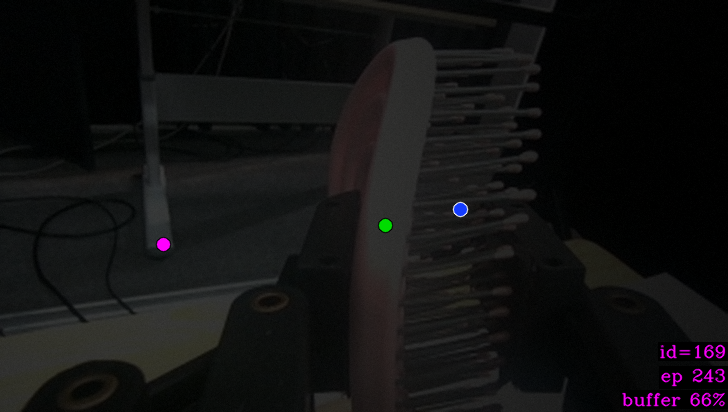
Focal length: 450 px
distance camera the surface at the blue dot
Estimated at 0.3 ft.
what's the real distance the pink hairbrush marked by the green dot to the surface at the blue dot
Somewhere around 0.1 ft.
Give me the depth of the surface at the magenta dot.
It's 4.2 ft away.
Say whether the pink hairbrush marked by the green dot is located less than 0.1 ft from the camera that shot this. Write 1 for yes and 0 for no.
0
